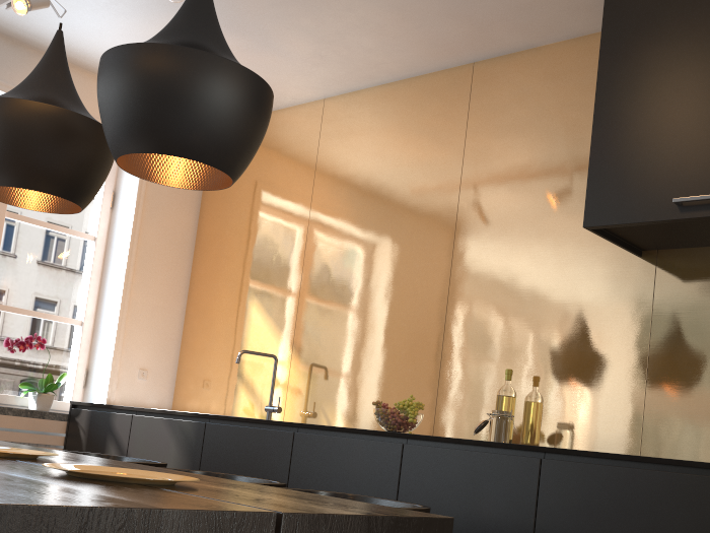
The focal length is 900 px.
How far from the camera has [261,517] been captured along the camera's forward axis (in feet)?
5.32

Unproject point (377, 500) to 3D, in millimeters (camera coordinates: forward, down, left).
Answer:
(2660, 704, -68)

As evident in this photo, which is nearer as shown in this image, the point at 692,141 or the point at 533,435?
the point at 692,141

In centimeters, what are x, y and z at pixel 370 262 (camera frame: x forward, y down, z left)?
(479, -2, -9)

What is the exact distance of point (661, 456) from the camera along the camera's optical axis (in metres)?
3.43

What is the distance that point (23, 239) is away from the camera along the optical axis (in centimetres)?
5122

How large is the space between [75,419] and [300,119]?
7.13 feet

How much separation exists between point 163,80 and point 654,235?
2138 mm

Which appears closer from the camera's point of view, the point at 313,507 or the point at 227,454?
the point at 313,507

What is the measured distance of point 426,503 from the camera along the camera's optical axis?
330cm

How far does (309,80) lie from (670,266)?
2.39m

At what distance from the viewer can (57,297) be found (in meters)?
51.6

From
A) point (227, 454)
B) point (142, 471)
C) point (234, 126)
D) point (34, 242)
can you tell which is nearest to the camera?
point (234, 126)

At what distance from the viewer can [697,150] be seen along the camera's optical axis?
313cm

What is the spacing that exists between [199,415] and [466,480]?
1637mm

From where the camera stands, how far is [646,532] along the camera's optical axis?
269 centimetres

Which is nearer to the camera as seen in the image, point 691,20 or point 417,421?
point 691,20

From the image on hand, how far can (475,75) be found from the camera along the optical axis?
4579 mm

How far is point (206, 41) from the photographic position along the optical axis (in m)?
2.16

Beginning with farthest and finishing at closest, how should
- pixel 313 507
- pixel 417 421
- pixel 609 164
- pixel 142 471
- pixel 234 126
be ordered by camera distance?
1. pixel 417 421
2. pixel 609 164
3. pixel 142 471
4. pixel 234 126
5. pixel 313 507

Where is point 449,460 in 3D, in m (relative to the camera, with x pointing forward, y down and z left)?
(3.27, 0.72, -0.35)

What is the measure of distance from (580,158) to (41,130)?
239 cm

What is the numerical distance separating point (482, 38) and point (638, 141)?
1282 millimetres
